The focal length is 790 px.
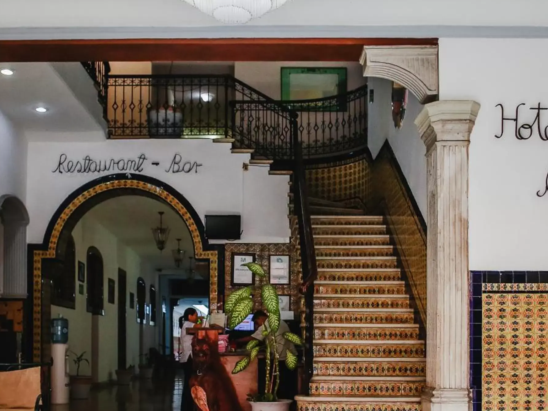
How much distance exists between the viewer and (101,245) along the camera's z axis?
16838 mm

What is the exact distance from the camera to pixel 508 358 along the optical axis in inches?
267

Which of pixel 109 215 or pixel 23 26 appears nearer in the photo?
pixel 23 26

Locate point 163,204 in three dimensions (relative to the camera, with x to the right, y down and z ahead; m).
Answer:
(-1.86, -0.02, 13.33)

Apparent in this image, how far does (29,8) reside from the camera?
720cm

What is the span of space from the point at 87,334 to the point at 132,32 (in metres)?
9.70

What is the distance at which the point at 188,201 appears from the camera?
11.9 meters

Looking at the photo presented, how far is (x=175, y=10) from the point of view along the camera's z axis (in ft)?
23.6

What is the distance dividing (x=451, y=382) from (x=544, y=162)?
2.12m

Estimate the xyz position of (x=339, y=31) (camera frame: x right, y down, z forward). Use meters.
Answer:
(0.59, -1.57, 7.17)

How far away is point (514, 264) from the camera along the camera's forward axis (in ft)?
22.7

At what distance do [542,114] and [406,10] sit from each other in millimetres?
1532

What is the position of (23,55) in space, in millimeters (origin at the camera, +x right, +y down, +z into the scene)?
(-2379, -1426, 7562)

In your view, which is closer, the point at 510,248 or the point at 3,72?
the point at 510,248

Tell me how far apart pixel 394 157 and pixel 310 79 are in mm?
5037

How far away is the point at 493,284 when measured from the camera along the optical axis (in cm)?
685

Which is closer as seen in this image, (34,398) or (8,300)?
(34,398)

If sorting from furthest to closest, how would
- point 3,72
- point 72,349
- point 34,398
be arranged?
point 72,349 > point 3,72 > point 34,398

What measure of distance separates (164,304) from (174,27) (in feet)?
79.1

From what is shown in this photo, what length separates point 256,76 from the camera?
619 inches

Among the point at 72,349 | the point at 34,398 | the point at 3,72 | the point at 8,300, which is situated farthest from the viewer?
the point at 72,349

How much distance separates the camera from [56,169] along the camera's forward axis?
1198cm

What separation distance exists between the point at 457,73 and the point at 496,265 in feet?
5.75
